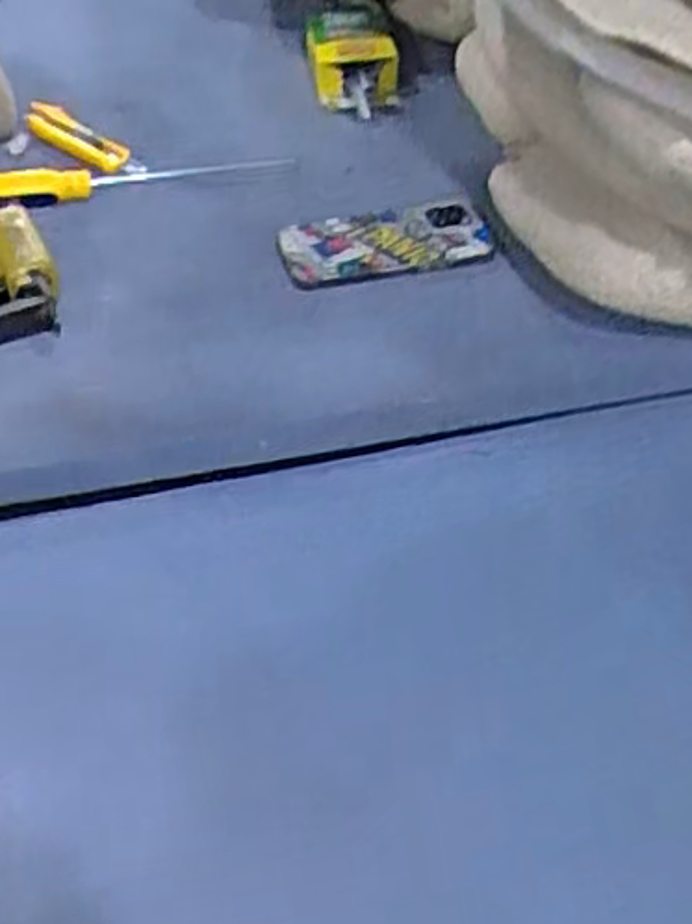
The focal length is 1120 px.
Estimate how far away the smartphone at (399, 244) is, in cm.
86.0
